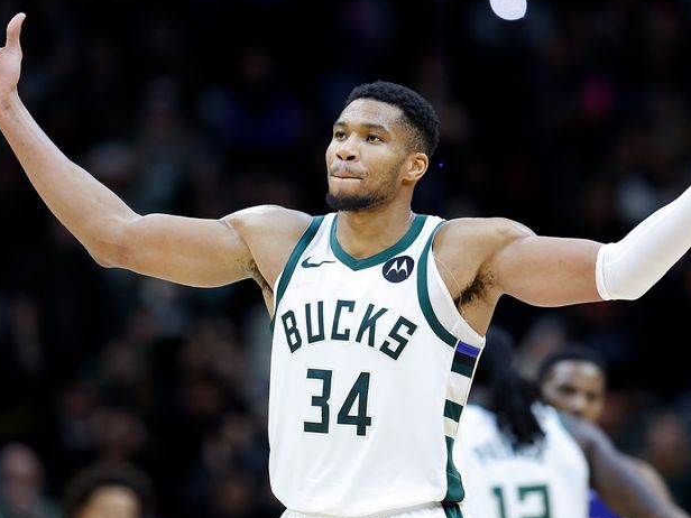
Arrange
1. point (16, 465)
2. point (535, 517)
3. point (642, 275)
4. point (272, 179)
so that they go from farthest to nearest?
1. point (272, 179)
2. point (16, 465)
3. point (535, 517)
4. point (642, 275)

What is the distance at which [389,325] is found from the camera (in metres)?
10.7

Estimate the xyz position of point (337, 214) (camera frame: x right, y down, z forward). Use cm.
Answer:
(-3, -15, 1153)

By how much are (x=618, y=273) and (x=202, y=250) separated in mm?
1662

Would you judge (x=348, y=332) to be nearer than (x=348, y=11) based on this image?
Yes

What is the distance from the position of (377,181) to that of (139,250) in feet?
2.95

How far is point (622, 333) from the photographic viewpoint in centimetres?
2504

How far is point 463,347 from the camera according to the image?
10.9 meters

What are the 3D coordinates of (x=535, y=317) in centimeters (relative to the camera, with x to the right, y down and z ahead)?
(141, 44, 2507)

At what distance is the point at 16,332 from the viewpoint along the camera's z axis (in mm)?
25777

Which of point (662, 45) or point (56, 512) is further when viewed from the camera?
point (662, 45)

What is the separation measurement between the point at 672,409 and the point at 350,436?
13700mm

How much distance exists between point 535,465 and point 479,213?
1208cm

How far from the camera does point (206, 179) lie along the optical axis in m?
27.7

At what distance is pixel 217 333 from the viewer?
26.1 meters

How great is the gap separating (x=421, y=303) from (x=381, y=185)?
1.50 feet

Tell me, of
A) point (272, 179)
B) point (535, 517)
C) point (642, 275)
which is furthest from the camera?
point (272, 179)

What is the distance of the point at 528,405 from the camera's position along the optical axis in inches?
582

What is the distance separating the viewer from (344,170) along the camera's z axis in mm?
10969

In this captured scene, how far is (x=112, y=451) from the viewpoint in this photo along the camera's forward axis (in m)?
24.1

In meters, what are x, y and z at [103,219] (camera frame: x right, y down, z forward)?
(-0.81, -0.13, 11.35)

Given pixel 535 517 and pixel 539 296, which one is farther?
pixel 535 517

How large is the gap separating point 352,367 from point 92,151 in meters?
17.5
